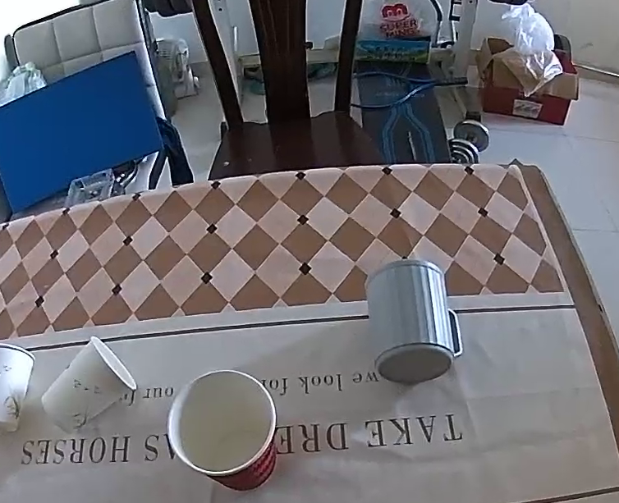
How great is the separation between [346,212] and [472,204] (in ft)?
0.582

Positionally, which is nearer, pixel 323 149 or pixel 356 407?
pixel 356 407

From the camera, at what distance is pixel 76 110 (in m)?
1.212

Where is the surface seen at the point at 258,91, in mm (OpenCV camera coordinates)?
(-236, -753, 2269)

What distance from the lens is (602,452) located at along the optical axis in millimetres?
441

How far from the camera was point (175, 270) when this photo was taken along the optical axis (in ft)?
2.109

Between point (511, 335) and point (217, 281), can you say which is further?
point (217, 281)

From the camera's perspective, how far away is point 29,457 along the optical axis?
485mm

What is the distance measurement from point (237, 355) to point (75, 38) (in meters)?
1.192

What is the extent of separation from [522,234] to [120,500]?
0.593 meters

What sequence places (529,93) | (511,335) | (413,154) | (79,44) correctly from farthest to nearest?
1. (529,93)
2. (413,154)
3. (79,44)
4. (511,335)

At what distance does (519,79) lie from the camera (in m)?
1.945

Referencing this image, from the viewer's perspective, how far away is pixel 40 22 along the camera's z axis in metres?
1.217

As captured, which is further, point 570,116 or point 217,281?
point 570,116

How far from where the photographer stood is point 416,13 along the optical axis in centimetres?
192.4

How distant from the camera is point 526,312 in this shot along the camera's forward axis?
1.851 feet

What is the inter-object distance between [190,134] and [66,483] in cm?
191.9

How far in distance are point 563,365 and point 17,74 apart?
1.444 meters

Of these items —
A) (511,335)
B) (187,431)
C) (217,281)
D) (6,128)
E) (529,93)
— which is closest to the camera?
(187,431)

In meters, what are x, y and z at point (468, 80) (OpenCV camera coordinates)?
(0.700, -0.824, 2.171)

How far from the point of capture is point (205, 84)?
249.9 cm

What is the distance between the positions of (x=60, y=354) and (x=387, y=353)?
0.403 meters

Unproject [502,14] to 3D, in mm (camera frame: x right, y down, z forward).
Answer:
(816, -1114, 1980)
